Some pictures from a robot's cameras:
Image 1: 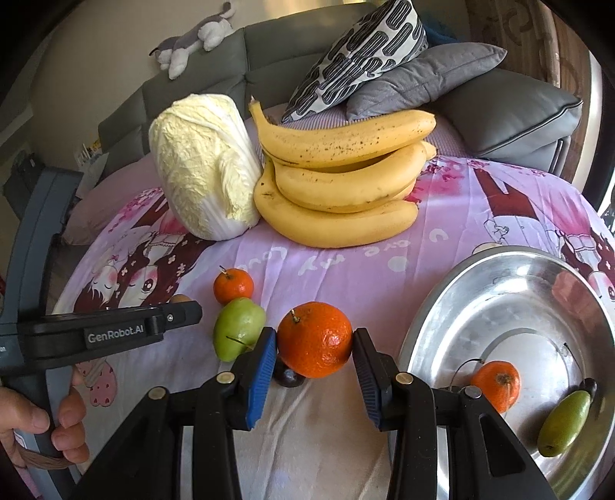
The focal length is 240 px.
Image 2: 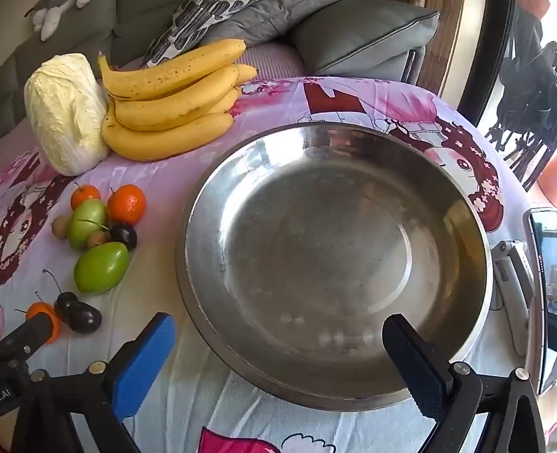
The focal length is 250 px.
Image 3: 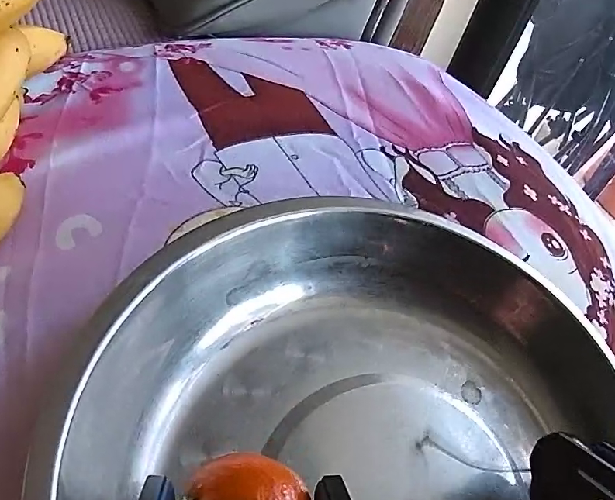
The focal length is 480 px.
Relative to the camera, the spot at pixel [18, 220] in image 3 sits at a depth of 7.2 inches.
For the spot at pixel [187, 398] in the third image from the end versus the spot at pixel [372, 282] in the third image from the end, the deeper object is the spot at pixel [372, 282] in the third image from the end.
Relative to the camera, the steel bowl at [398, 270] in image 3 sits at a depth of 7.8 inches.
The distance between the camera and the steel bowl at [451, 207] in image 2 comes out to 7.2 inches.
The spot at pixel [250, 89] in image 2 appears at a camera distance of 14.6 inches.
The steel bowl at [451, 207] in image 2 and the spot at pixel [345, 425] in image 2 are 7.6 inches apart.
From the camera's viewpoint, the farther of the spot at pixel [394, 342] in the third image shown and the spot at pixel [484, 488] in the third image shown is the spot at pixel [394, 342] in the third image shown.
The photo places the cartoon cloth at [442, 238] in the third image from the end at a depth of 8.2 inches.
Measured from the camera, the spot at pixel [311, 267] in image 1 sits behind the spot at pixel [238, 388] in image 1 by 5.8 inches.
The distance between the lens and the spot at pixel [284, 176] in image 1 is 8.3 inches.
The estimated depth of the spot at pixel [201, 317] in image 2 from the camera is 5.0 inches.
